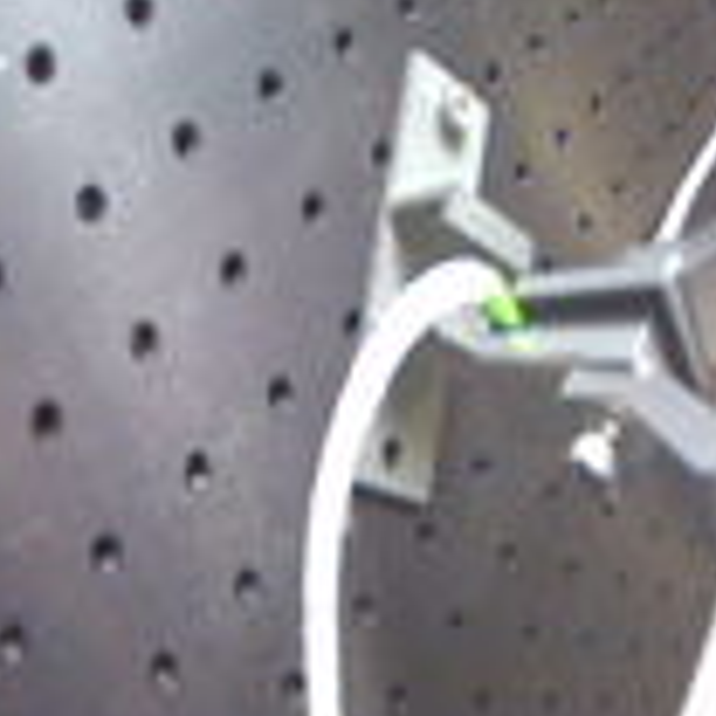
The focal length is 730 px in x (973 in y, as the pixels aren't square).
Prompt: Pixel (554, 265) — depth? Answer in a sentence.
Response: In this image, the depth of pixel (554, 265) is roughly 22.7cm.

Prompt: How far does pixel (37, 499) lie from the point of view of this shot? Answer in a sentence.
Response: Pixel (37, 499) appears at a camera distance of 13.4cm.

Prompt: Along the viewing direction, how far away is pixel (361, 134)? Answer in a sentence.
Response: Measured from the camera, pixel (361, 134) is 18.1cm away.

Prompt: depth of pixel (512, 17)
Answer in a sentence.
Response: In camera coordinates, pixel (512, 17) has a depth of 21.6cm.

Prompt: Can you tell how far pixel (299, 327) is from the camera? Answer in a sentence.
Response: The estimated depth of pixel (299, 327) from the camera is 17.1cm.

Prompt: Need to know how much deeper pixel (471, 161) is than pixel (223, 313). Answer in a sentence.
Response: Along the optical axis, pixel (471, 161) is offset behind pixel (223, 313) by 4.1cm.

